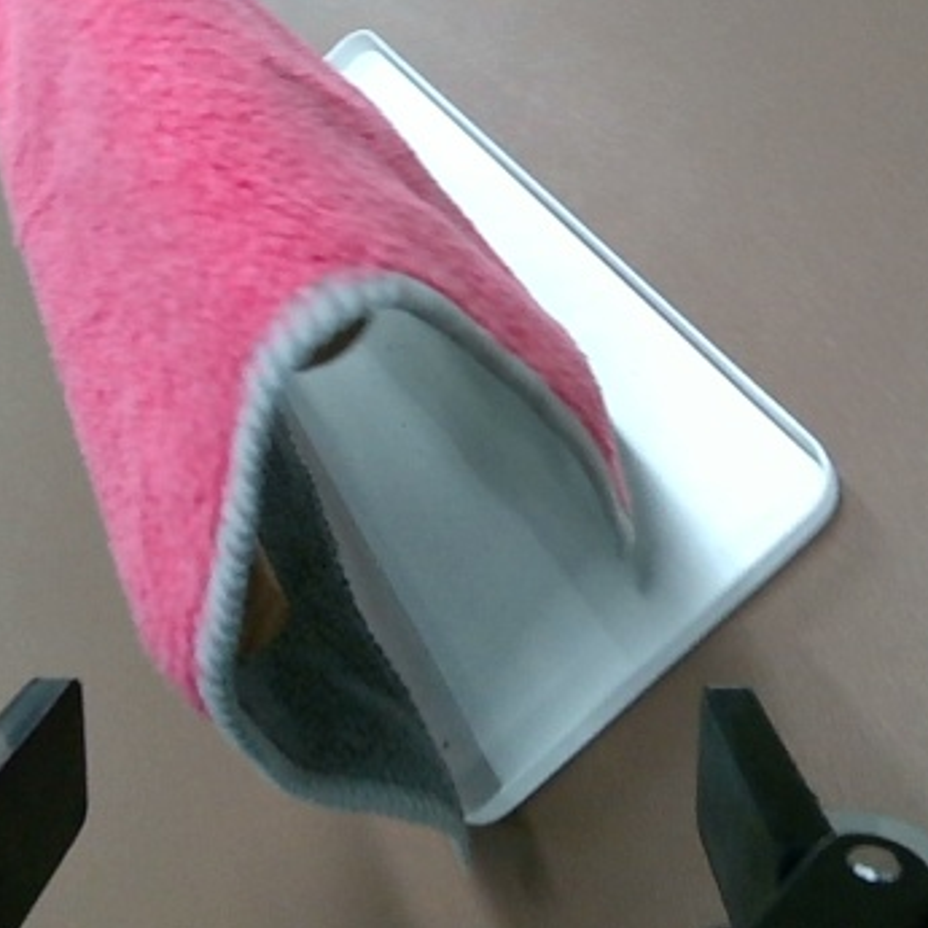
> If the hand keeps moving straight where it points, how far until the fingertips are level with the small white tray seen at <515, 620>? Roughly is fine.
5 centimetres
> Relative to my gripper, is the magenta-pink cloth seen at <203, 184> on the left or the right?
left
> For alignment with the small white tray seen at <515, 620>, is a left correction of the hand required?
no
